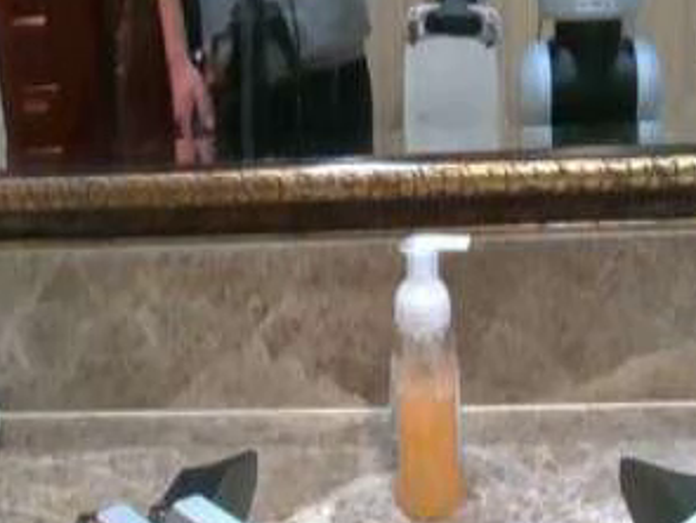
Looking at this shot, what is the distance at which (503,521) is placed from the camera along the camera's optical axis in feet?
1.61

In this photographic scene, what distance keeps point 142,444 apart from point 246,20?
93.3cm

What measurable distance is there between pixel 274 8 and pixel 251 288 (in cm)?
90.9

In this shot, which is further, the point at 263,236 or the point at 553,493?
the point at 263,236

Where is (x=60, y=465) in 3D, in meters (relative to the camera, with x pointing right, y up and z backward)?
(-0.209, -0.111, -0.584)

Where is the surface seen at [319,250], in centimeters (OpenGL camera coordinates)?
(-2.1, 0.6, -58.7)

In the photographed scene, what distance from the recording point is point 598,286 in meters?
0.57

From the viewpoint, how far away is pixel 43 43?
1.79 m

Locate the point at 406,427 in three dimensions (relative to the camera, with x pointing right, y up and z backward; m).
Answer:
(0.038, -0.079, -0.497)

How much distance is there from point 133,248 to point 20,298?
3.91 inches

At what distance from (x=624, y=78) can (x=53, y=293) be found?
39.23 inches

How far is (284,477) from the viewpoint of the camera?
548 millimetres

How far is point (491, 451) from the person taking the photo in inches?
21.80

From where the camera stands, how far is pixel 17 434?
2.042ft

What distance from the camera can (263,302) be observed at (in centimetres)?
60.3

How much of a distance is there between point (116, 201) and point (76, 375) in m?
0.12

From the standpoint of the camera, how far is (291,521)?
50.7 cm

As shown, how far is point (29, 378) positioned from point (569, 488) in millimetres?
425

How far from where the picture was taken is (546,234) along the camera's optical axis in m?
0.57

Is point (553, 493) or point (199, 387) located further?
point (199, 387)
